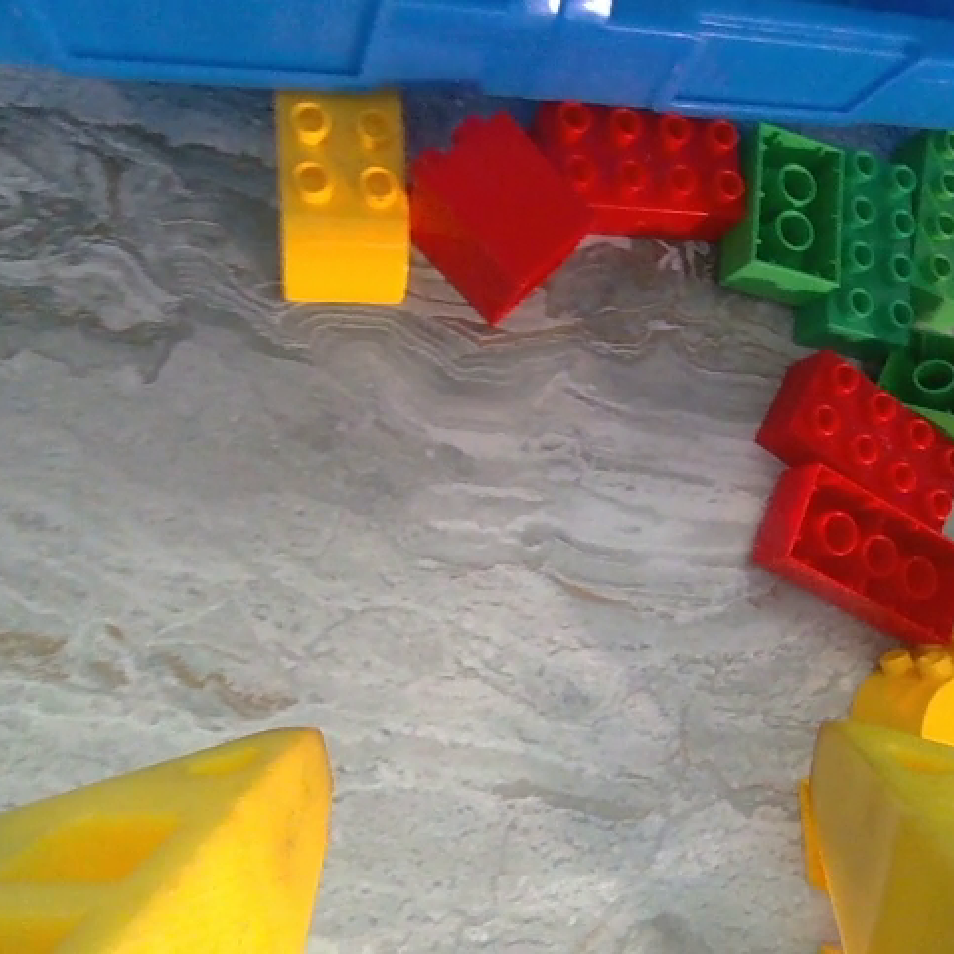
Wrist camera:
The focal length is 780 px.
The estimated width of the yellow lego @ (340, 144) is 3.1 cm.
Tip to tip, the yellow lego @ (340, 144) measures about 5.2 cm.
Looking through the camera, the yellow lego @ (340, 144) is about 20.0 cm away.
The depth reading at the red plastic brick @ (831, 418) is 23.6 cm.
